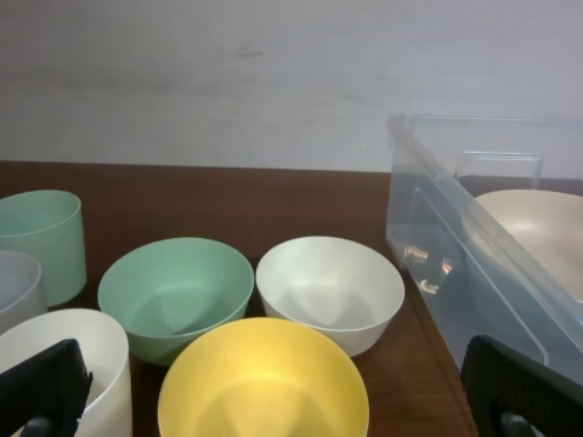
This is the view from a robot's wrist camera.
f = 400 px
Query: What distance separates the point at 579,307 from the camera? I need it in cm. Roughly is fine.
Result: 17 cm
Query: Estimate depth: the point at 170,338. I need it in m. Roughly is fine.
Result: 0.26 m
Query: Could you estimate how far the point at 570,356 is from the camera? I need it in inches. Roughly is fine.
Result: 7 in
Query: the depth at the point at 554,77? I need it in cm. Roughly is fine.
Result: 57 cm
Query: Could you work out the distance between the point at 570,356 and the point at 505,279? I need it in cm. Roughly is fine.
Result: 5 cm
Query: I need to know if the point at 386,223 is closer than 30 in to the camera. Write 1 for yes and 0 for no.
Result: 1
